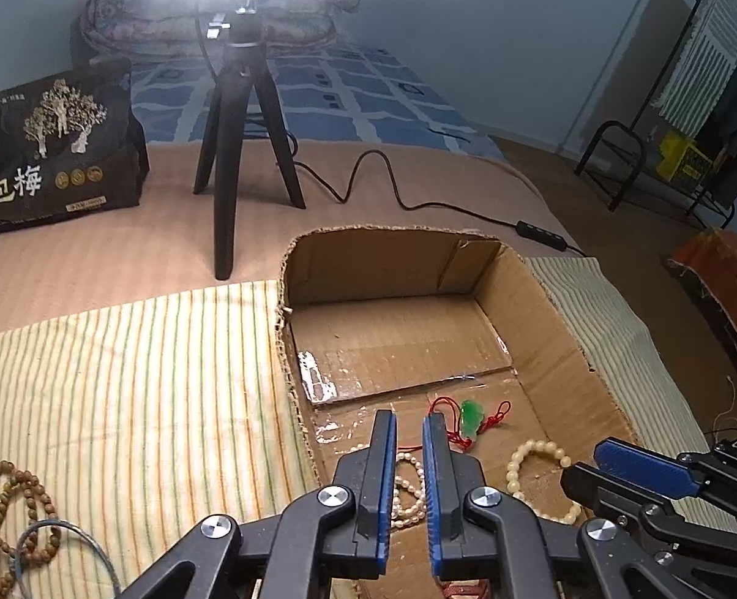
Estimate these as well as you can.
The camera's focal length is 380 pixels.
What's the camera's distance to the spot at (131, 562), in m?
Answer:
Estimated at 0.130 m.
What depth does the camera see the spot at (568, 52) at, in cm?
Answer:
The depth is 135.3 cm.
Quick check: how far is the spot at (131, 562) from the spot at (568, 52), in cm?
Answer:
My estimate is 211.1 cm.
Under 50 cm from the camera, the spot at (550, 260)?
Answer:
Yes
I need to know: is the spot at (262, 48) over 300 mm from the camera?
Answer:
No
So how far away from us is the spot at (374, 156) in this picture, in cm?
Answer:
46.2 cm, roughly.
